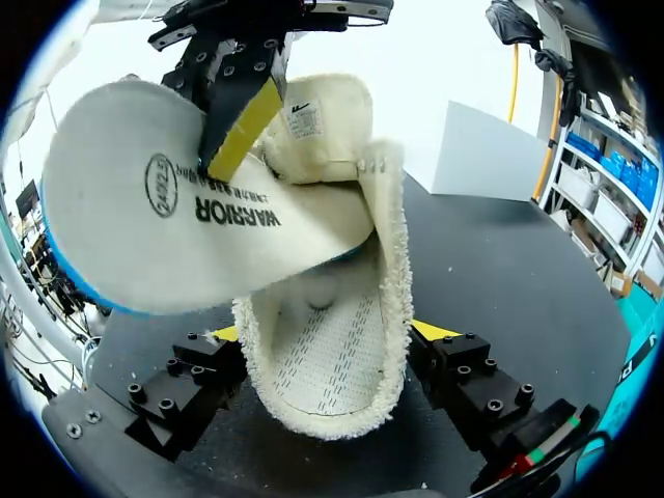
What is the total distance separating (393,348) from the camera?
0.243 feet

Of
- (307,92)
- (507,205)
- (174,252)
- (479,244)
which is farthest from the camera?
(507,205)

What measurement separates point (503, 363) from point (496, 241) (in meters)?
0.159

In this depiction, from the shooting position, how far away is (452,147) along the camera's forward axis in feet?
0.808

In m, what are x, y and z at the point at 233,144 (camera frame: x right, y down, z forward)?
(-0.033, -0.033, 0.061)

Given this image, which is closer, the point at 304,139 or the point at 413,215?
the point at 304,139

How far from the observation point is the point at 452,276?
16.8 centimetres

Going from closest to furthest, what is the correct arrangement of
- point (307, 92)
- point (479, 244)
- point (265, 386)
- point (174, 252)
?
point (174, 252), point (265, 386), point (307, 92), point (479, 244)

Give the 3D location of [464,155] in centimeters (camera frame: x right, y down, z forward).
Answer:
(18.7, -13.1, 25.4)

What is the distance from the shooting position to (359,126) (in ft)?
0.450

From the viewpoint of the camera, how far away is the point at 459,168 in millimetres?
267

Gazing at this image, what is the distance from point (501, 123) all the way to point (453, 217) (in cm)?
18.4

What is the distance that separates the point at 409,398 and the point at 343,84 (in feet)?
0.668

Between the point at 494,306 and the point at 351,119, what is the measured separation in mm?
184

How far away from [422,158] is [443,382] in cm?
31.7

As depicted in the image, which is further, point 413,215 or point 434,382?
point 413,215

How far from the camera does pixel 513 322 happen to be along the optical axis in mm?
126

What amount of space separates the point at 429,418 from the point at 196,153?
0.160 metres

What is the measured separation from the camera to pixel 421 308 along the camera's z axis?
5.68 inches

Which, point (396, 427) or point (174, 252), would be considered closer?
point (174, 252)

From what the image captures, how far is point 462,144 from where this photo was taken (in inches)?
9.57

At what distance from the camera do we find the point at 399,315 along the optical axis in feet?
0.267

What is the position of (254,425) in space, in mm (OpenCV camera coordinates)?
(-41, 94, 80)
